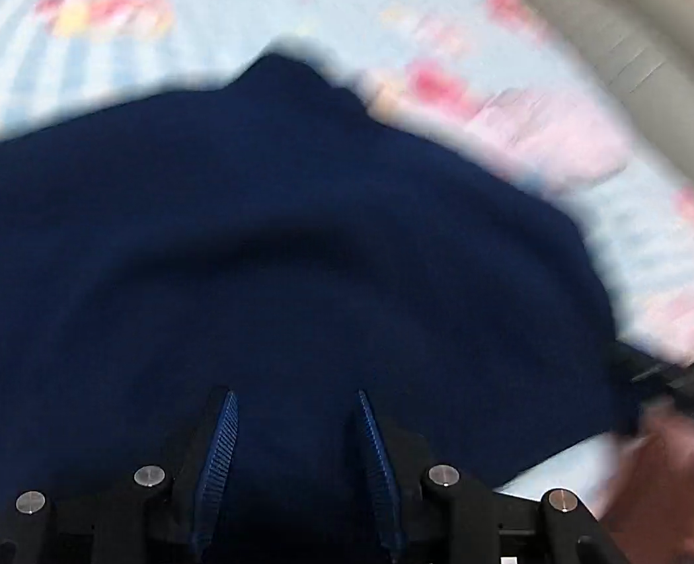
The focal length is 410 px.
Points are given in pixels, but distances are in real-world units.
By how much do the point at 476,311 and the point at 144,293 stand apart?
14.6 cm

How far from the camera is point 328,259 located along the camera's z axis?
17.0 centimetres

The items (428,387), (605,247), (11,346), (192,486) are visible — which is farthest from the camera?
(605,247)

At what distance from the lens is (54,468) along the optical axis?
86mm

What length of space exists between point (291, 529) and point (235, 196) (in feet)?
0.434

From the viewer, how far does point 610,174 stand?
42.2 centimetres

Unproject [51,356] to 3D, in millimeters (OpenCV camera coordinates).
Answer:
(-93, 23, 104)

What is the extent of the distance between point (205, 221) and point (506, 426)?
0.507 ft

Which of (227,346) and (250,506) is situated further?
(227,346)

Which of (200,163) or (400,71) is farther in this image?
(400,71)

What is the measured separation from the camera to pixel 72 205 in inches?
5.43

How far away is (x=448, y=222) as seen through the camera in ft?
0.695

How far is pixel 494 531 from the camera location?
60 millimetres

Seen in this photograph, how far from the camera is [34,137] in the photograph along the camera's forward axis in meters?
0.148

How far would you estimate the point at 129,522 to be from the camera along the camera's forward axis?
0.055 meters

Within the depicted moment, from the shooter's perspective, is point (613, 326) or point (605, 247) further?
point (605, 247)

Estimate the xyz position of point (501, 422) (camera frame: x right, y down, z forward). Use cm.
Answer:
(6.9, 6.0, 16.4)

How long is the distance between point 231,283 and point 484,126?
0.347 m

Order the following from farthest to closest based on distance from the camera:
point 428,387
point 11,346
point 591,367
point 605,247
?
1. point 605,247
2. point 591,367
3. point 428,387
4. point 11,346

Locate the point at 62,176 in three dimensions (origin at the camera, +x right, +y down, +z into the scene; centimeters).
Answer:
(-12.2, -4.8, 14.3)

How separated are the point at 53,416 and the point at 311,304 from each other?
3.96 inches

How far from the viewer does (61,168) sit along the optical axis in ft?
0.474

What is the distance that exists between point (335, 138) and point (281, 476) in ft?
0.587
